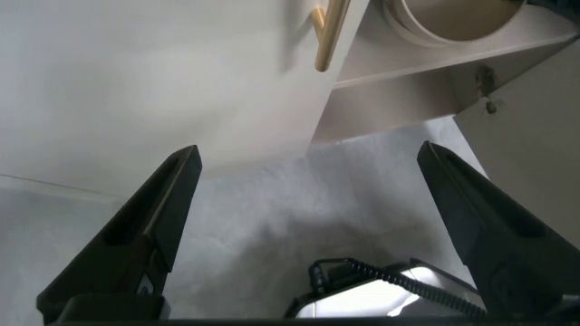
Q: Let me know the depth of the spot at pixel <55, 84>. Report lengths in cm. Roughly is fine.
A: 23 centimeters.
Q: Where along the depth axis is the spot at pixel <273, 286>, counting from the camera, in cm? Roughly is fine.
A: 69 centimeters.
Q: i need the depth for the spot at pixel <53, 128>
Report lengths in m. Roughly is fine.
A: 0.29 meters.
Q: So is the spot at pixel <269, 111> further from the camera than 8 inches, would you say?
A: Yes.
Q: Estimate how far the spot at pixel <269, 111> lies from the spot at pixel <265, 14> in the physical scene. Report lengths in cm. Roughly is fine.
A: 19 centimeters.
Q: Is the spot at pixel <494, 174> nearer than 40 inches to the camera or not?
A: Yes.
